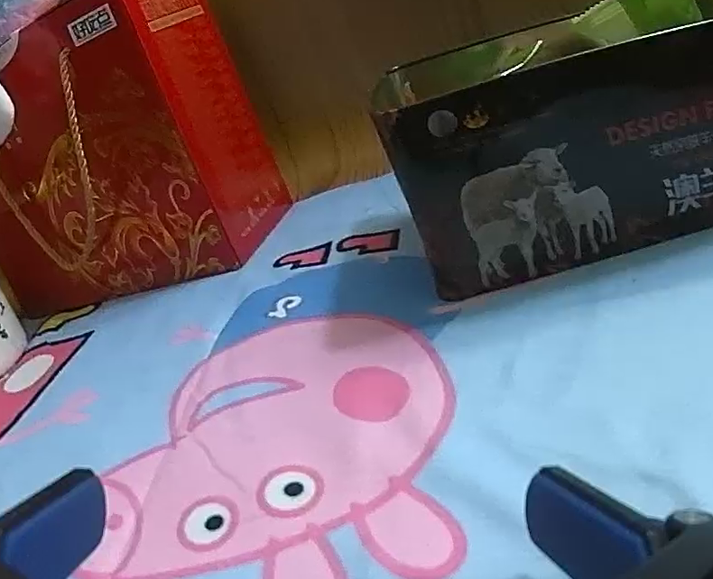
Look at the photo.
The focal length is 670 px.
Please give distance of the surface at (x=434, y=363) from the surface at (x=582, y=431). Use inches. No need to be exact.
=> 3 inches
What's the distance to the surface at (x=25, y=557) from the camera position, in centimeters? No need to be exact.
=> 10 centimeters
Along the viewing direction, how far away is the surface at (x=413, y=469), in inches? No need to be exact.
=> 8 inches
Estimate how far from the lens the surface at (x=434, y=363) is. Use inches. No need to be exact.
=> 10 inches
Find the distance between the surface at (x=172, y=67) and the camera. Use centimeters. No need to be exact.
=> 39 centimeters
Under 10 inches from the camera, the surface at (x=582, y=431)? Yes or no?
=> yes
